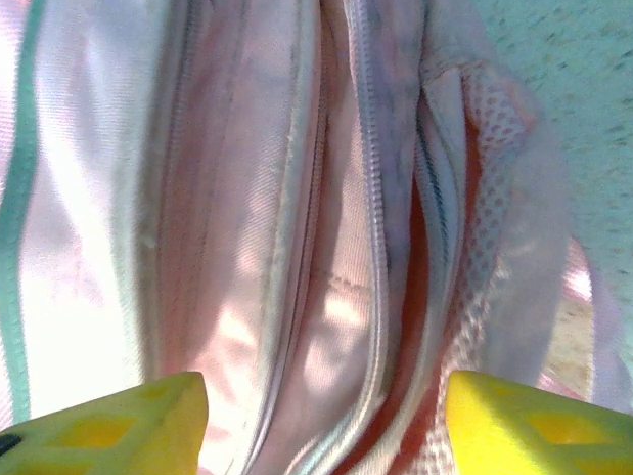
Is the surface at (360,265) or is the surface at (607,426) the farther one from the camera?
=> The surface at (360,265).
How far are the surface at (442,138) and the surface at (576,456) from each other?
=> 82 millimeters.
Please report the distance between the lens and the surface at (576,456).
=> 57 millimeters.
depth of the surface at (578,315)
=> 141 millimeters.
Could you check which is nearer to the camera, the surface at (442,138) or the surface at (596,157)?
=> The surface at (442,138).
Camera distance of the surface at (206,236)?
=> 116 millimeters.
